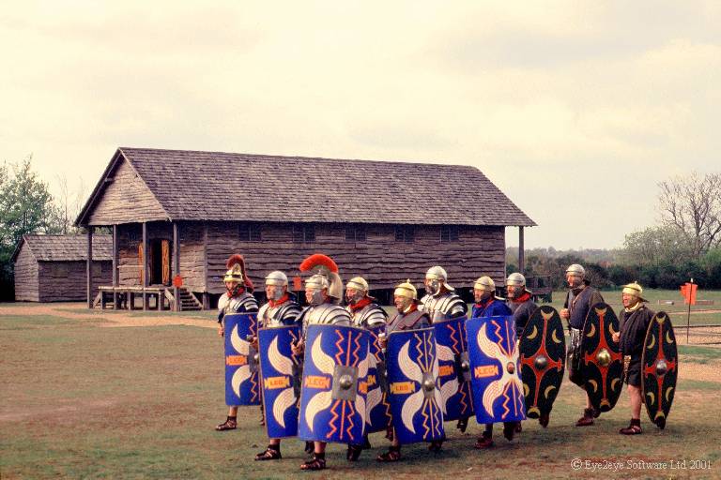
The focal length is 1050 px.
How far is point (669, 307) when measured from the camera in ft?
116

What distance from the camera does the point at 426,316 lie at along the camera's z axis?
922 centimetres

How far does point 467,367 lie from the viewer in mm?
9688

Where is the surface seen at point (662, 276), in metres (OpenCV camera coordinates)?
(15.34, 1.84, 53.56)

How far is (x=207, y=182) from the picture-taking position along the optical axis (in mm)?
36156

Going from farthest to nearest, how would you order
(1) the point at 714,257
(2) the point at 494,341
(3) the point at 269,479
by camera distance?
1. (1) the point at 714,257
2. (2) the point at 494,341
3. (3) the point at 269,479

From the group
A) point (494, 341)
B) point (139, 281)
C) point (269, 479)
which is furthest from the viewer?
point (139, 281)

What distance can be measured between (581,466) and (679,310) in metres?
26.0

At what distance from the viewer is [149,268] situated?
37.0 m

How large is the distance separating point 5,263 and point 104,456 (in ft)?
139

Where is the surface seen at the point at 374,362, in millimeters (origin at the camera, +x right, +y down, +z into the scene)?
(114, 1026, 8820)

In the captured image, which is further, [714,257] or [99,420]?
[714,257]

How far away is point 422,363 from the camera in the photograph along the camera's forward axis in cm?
884

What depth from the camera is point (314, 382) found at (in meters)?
8.40

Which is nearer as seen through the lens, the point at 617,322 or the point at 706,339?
the point at 617,322

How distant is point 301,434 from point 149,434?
2316mm

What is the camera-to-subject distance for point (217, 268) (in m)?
34.6

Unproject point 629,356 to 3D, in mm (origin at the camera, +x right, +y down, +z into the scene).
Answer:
(2650, 1152, 10383)

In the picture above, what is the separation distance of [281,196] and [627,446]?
2825 centimetres

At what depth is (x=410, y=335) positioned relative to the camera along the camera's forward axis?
881 centimetres

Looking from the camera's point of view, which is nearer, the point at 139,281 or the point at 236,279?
the point at 236,279

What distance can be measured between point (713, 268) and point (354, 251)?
78.1 feet

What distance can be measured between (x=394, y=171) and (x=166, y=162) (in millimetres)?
9837
